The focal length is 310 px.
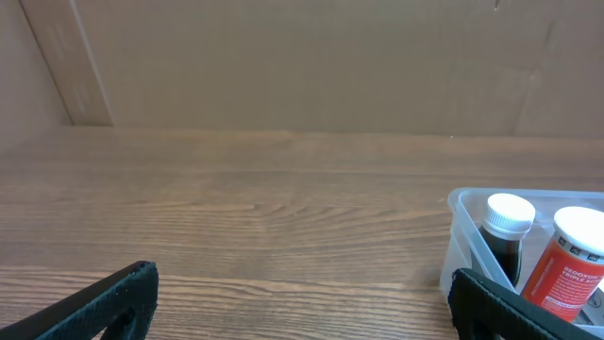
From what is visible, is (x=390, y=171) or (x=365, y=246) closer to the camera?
(x=365, y=246)

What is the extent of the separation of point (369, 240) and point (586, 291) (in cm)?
20.0

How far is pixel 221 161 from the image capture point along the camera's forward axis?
0.509m

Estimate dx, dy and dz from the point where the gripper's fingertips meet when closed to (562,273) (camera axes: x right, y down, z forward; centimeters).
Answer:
(14.3, 2.3, 7.1)

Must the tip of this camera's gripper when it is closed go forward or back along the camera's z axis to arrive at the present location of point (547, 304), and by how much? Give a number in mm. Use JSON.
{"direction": "forward", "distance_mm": 85}

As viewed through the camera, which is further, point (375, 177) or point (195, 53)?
point (195, 53)

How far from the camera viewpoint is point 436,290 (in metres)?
0.290

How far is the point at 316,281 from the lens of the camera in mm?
297

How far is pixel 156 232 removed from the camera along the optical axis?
357 millimetres

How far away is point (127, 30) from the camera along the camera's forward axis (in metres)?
0.546

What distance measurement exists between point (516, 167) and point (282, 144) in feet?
1.293

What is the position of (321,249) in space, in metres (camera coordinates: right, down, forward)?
(0.019, 0.086, 0.335)

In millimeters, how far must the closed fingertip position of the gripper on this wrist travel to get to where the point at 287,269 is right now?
225

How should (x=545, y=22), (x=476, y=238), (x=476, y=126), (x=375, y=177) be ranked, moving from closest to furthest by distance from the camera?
(x=476, y=238)
(x=375, y=177)
(x=545, y=22)
(x=476, y=126)

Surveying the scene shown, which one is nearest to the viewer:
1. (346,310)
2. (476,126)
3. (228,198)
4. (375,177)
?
(346,310)

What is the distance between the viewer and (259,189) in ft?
1.436

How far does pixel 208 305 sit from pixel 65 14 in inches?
23.10

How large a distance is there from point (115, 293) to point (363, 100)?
1.840ft

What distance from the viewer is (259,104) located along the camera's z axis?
1.975 feet

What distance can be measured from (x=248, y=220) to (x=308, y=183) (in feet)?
0.371

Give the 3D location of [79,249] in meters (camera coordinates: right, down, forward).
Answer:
(-0.246, 0.086, 0.333)

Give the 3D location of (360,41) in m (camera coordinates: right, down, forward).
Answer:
(0.098, -0.226, 0.533)

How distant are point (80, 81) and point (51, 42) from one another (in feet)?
0.253

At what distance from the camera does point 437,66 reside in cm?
54.8

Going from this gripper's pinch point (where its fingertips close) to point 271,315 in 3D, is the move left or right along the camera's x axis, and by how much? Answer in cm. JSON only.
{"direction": "left", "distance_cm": 2.7}

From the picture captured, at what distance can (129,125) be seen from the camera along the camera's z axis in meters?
0.641

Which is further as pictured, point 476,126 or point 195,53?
point 476,126
